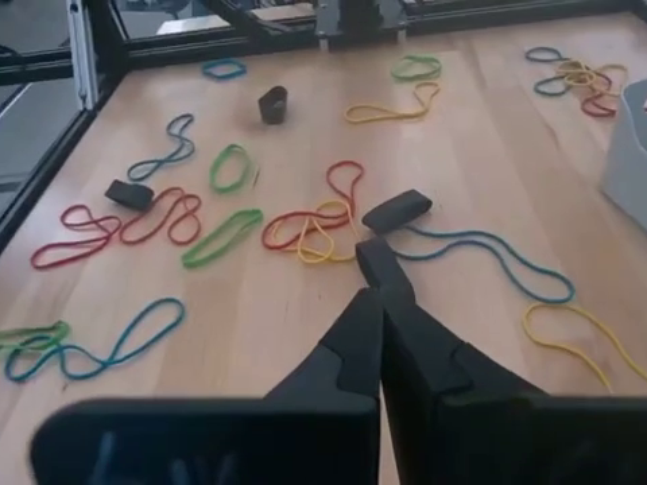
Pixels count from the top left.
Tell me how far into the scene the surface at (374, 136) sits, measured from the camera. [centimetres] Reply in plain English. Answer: 45.0 cm from the camera.
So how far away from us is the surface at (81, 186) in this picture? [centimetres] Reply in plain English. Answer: The camera is 45.6 cm from the surface at (81, 186).
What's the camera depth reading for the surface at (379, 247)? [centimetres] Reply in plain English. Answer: Estimated at 32.2 cm.
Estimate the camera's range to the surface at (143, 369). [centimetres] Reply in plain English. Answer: 29.6 cm, roughly.
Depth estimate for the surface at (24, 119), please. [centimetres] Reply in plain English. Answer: Its depth is about 228.6 cm.
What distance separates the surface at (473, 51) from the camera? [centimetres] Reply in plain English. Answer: 55.2 cm, roughly.
